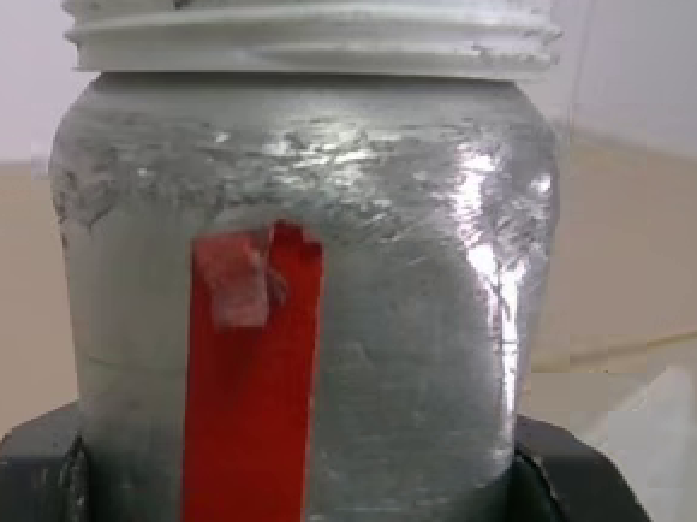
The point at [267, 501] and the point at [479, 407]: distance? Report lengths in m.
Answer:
0.018 m
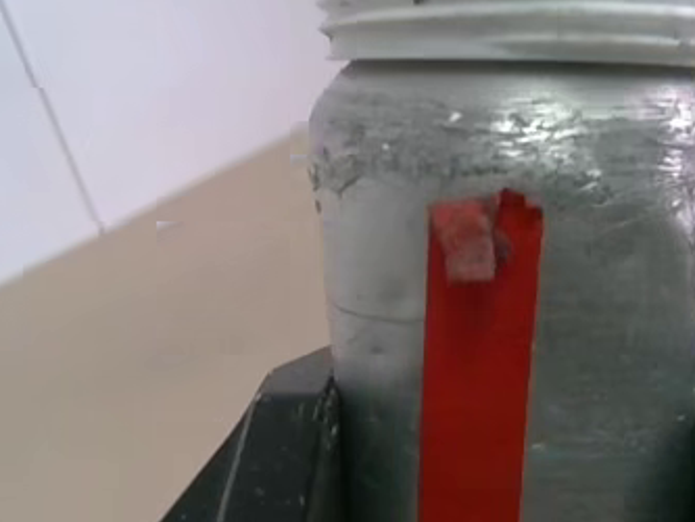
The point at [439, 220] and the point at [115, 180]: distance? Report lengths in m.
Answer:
0.720 m
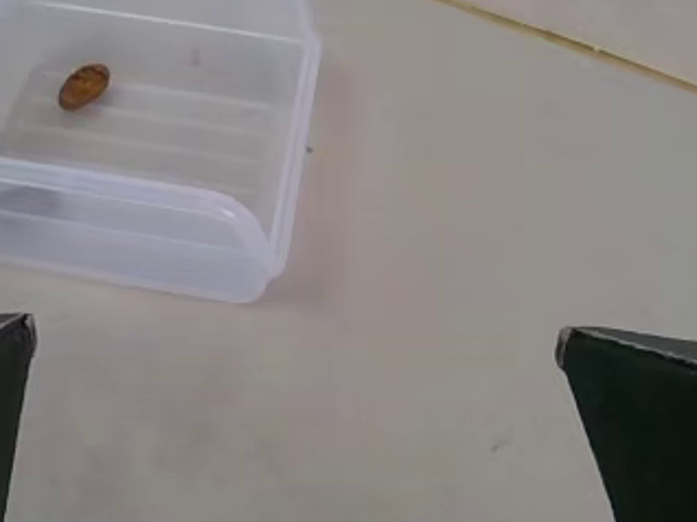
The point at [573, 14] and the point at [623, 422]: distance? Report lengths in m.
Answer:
0.291 m
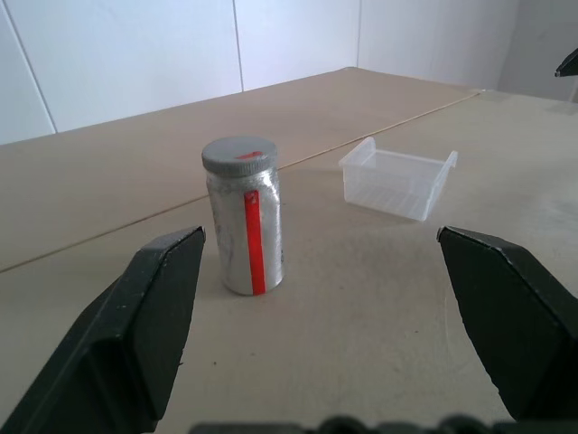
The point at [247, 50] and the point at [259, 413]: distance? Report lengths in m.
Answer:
0.816 m
